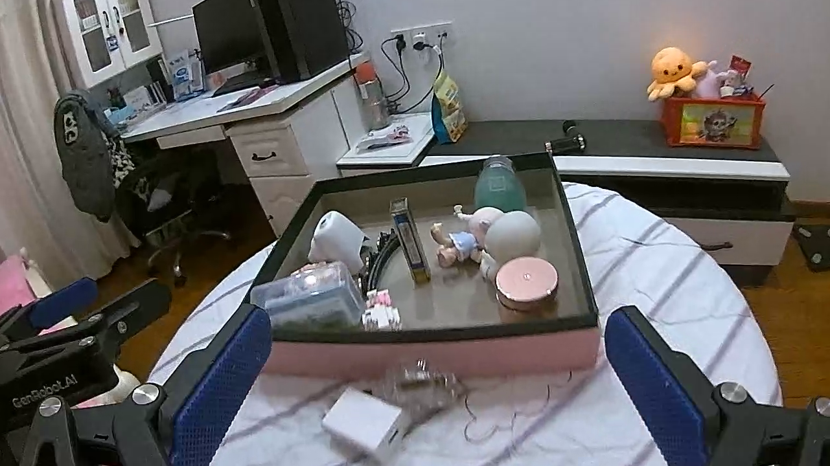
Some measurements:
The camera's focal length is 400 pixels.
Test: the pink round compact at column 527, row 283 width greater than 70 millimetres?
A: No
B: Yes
A: No

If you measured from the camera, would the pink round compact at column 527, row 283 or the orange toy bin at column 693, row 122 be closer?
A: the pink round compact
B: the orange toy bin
A: the pink round compact

